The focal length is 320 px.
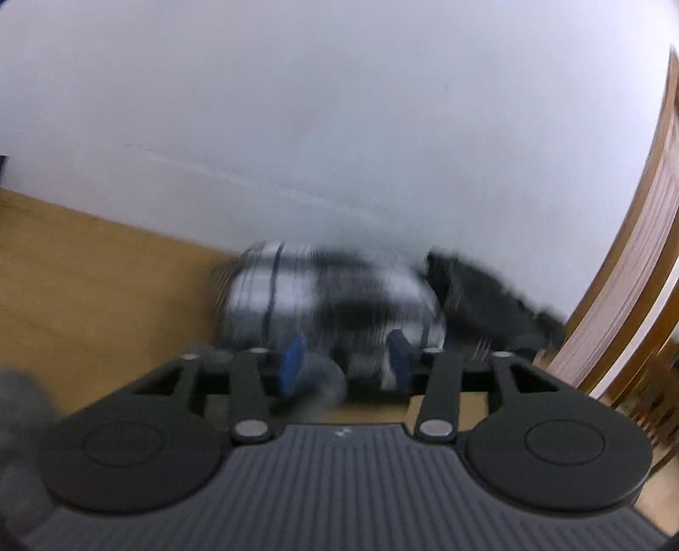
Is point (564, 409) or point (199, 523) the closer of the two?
point (199, 523)

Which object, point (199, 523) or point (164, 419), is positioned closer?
point (199, 523)

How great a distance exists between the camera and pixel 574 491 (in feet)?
0.116

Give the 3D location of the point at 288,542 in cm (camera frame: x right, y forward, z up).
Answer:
(-0.8, 3.4, -3.6)

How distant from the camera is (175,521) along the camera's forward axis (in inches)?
1.33

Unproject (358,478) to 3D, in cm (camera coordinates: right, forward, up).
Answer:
(0.2, 4.5, -3.1)

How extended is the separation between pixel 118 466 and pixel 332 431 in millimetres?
44

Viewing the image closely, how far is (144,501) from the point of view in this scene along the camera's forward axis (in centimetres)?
3.6

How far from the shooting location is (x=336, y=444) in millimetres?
54

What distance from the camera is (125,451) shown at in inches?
1.75

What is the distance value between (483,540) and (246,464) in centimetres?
4.1

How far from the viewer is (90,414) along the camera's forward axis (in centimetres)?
5.2

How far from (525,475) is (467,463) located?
11 mm

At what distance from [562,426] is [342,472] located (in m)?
0.047

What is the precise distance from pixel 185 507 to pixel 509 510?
51 millimetres

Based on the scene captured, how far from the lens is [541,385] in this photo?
76 millimetres

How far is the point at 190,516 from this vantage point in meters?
0.035

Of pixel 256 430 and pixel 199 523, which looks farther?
pixel 256 430

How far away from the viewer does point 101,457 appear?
41 mm

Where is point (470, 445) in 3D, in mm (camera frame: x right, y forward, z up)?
(24, 52, -30)

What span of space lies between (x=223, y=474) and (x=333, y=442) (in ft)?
0.071
